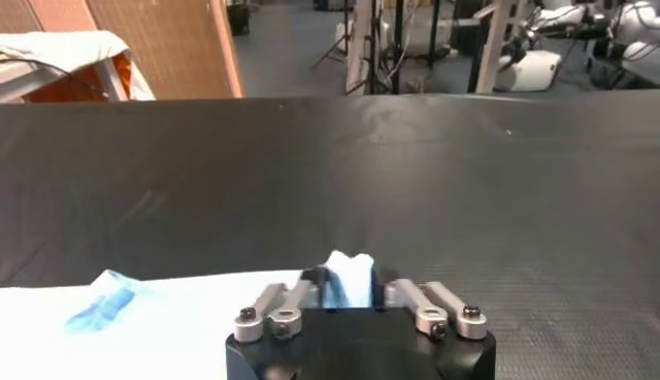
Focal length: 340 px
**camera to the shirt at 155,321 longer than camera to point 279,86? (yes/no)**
No.

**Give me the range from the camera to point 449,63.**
320.4 centimeters.

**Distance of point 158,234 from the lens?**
27.8 centimeters.

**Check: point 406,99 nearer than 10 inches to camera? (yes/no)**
No.

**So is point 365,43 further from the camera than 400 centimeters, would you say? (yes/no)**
No.

